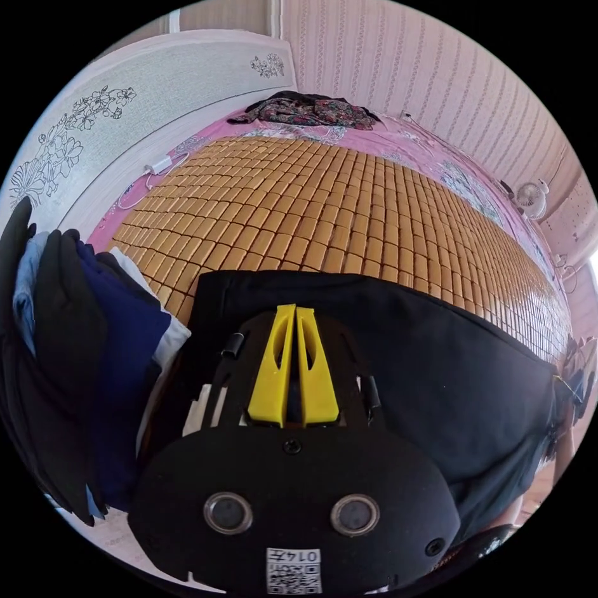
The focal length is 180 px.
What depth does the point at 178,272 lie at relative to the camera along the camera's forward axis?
8.12 inches

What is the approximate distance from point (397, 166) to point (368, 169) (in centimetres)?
12.5

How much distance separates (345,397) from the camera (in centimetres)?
6.4

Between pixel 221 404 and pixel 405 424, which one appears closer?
pixel 221 404

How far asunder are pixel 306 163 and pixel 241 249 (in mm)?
266

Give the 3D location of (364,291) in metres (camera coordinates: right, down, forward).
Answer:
(0.075, -0.009, 0.196)

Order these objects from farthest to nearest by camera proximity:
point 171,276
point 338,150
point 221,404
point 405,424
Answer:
point 338,150 → point 171,276 → point 405,424 → point 221,404

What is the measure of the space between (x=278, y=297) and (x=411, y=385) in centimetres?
17.3

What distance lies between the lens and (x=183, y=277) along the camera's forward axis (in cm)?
20.4

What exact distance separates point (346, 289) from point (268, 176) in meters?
0.266

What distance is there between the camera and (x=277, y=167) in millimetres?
312

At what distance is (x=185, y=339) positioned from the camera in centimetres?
15.6

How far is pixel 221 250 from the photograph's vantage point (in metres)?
0.220

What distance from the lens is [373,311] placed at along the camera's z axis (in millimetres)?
190

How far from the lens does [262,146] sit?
365 mm

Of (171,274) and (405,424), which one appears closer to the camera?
(405,424)

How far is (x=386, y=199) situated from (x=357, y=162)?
0.150 meters

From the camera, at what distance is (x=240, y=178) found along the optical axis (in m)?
0.294

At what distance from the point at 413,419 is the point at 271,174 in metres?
0.437

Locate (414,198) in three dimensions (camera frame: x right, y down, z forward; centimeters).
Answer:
(23.8, -21.0, 29.1)

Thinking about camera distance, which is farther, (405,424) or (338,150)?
(338,150)

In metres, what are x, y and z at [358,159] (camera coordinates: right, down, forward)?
(0.145, -0.344, 0.348)

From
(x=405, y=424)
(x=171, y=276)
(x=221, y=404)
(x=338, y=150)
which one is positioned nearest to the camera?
(x=221, y=404)
